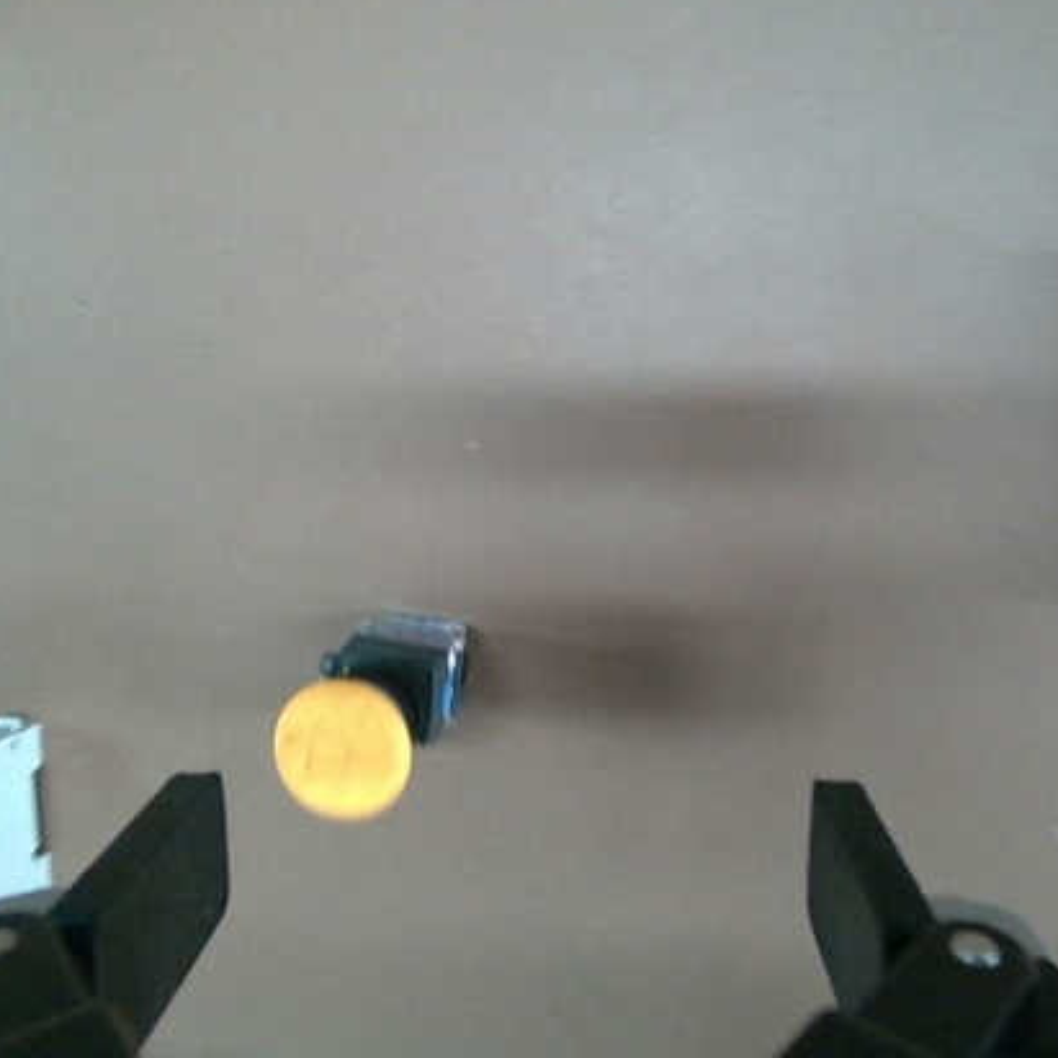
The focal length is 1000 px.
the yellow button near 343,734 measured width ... 37 mm
